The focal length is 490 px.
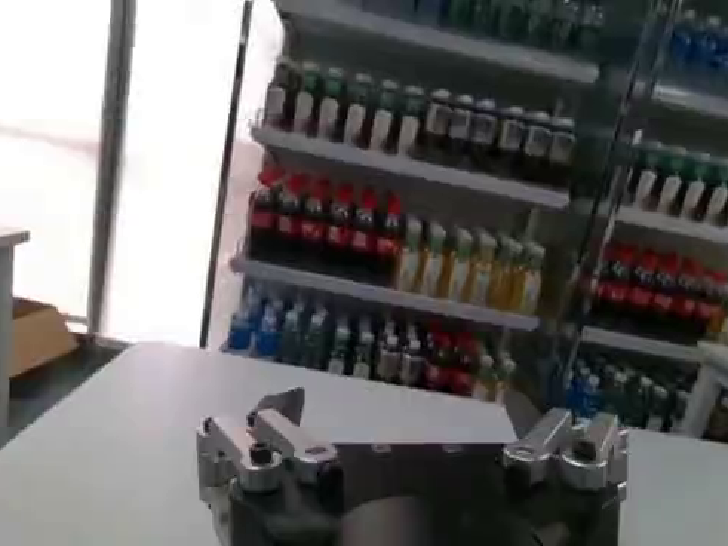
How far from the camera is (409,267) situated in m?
1.38

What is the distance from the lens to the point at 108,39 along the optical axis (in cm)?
185.0

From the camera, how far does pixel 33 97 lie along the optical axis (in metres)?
1.91

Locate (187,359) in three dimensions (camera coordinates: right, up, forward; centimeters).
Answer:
(-21.1, -10.4, 58.9)

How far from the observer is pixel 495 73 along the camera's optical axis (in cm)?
143.2

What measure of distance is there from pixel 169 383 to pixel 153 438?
0.332 feet

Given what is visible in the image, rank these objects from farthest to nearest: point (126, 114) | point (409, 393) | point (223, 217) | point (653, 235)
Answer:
point (126, 114)
point (653, 235)
point (223, 217)
point (409, 393)

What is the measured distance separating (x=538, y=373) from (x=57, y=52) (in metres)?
2.06

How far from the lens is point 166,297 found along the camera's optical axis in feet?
6.75

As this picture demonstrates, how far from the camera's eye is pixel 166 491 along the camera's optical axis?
37.4 centimetres

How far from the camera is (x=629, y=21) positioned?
48.69 inches

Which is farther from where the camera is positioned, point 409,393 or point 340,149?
point 340,149

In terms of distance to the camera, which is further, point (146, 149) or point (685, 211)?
point (146, 149)

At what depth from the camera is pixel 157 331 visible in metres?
2.09

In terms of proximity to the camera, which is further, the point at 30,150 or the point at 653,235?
the point at 30,150

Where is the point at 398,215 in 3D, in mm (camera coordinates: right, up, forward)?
(98, 162, 1392)

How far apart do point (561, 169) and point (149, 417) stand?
128.7 centimetres

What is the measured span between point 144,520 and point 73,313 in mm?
2034

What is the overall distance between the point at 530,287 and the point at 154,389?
1.12 metres

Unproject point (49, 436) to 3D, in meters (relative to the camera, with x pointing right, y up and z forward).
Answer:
(-0.260, -0.136, 0.408)

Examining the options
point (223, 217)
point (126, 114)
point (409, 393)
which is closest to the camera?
point (409, 393)

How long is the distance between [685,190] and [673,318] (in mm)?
378

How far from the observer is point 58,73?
6.210 feet
